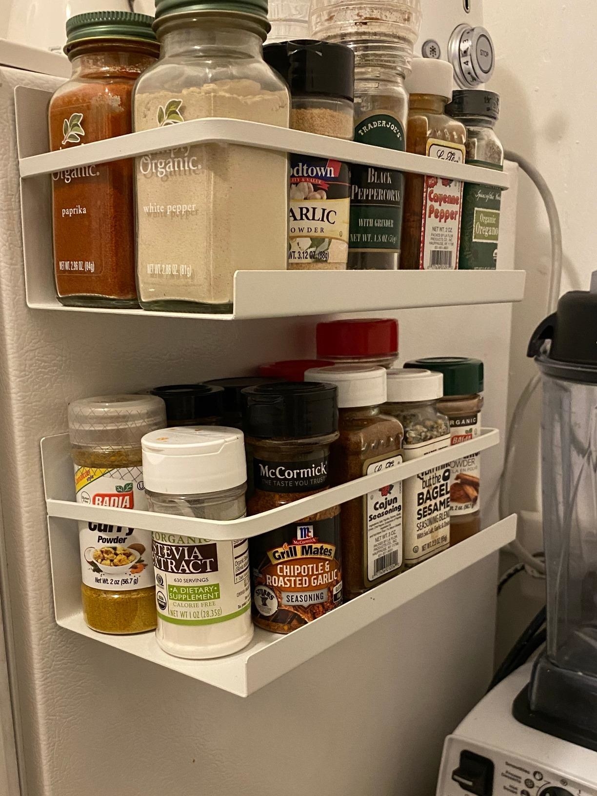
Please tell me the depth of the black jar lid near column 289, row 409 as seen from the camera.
0.470 metres
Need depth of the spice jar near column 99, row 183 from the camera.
0.453 metres
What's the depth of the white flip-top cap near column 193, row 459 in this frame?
0.444 metres
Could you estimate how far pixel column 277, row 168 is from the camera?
0.431 metres
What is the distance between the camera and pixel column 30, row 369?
0.482 metres
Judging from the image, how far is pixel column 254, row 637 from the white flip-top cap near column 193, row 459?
0.089 metres
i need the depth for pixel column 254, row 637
0.478 metres
